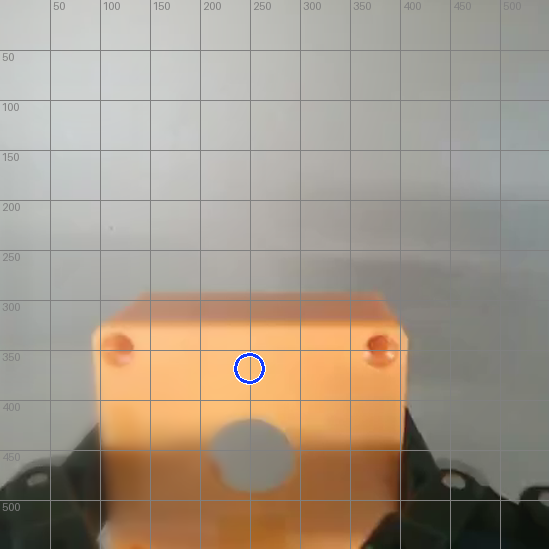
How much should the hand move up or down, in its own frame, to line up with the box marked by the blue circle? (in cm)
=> up 3.0
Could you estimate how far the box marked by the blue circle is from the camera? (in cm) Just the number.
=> 11.5
